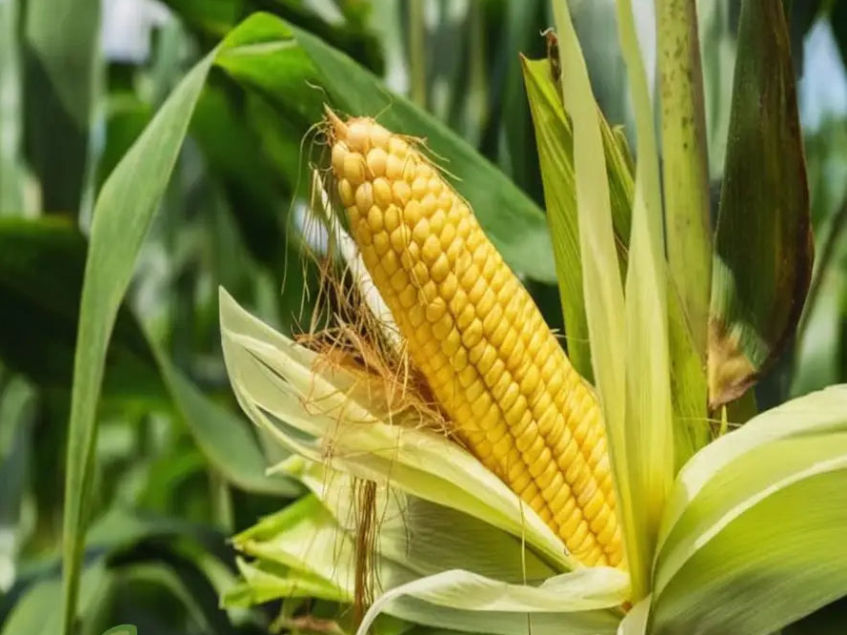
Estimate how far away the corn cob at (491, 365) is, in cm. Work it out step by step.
Endpoints: (325, 114), (622, 559)
Actual span ≈ 15.7 cm
Apparent span = √((622 - 325)² + (559 - 114)²) = 535 px
Focal length ≈ 1090 px
Distance from the camera = focal length × actual span / apparent span = 1090 × 15.7 / 535 = 32.0 cm
